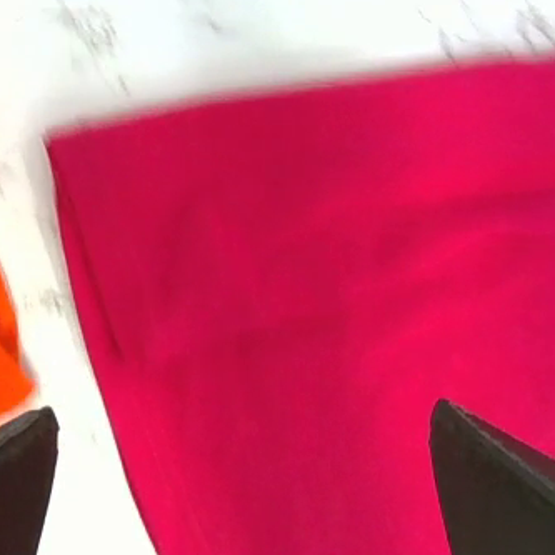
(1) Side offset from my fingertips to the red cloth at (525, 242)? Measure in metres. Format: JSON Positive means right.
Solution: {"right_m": 0.138}
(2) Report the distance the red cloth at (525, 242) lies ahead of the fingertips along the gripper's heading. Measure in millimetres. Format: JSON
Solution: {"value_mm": 159}
